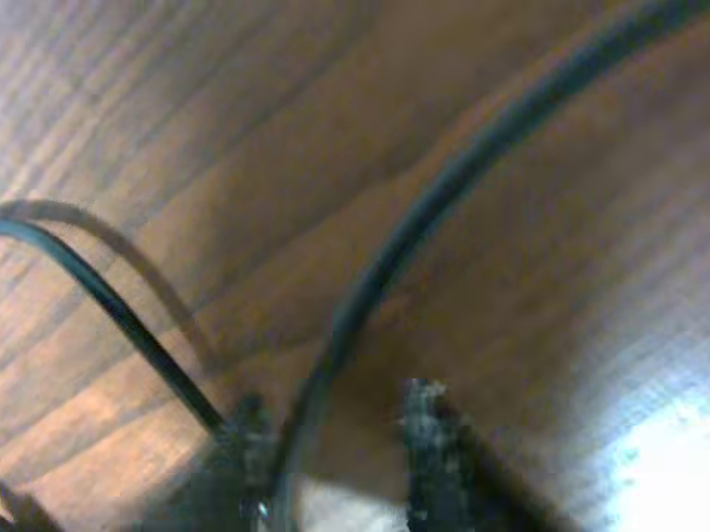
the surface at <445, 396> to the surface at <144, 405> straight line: 7.5 centimetres
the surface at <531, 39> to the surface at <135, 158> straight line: 9.0 centimetres
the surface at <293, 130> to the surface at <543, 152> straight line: 4.9 centimetres
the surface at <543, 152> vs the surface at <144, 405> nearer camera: The surface at <543, 152>
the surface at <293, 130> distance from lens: 10.1 centimetres
